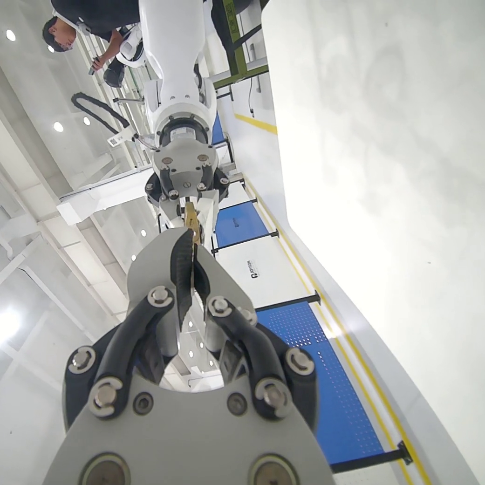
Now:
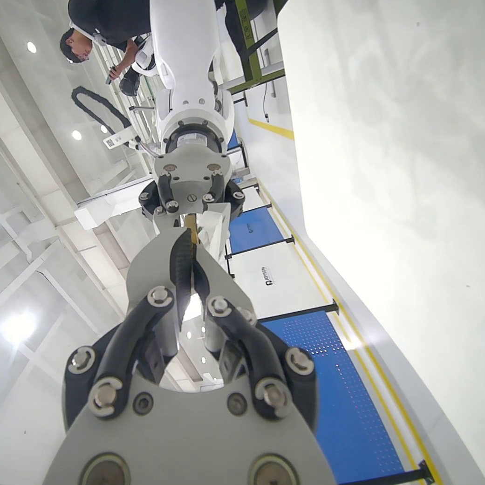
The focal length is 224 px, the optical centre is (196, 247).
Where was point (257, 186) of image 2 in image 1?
[243, 181]
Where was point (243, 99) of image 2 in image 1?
[229, 93]
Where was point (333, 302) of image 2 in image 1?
[315, 292]
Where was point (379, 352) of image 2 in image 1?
[358, 340]
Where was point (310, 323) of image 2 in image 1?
[294, 313]
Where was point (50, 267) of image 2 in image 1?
[32, 264]
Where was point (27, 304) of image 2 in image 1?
[9, 302]
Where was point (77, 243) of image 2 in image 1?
[60, 239]
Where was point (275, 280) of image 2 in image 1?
[260, 273]
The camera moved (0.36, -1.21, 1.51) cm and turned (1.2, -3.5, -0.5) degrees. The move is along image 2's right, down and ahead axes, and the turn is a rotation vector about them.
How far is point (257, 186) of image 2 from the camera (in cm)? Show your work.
Same point in image 1: (243, 181)
Lens distortion: small
With the camera's turn undone = (243, 181) rotated by (-1.2, 3.5, 0.5) degrees = (258, 186)
Disparity in x = 258 - 257 = 1 px, too small to triangulate
Depth by eye ≈ 548.3 cm
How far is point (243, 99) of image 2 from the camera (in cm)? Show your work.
Same point in image 1: (229, 93)
Lens distortion: too large to triangulate
Depth by eye ≈ 402.4 cm
